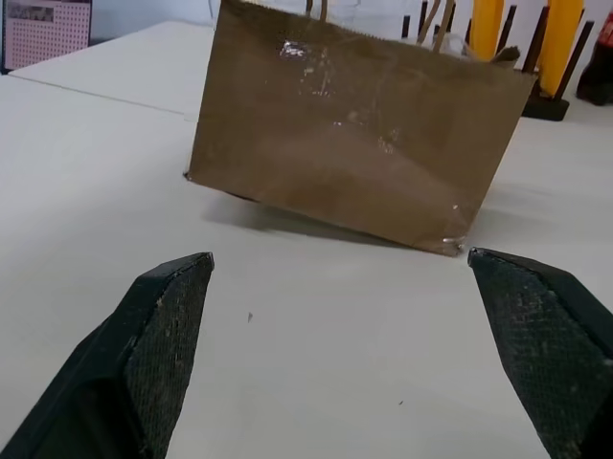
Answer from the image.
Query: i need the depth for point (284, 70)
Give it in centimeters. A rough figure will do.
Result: 24 centimeters
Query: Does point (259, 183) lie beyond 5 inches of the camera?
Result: yes
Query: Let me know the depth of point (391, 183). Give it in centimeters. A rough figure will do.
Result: 25 centimeters
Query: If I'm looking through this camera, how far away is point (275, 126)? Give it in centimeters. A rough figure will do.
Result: 25 centimeters
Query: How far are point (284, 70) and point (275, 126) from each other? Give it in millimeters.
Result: 35 millimeters
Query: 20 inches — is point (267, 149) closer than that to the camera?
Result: yes
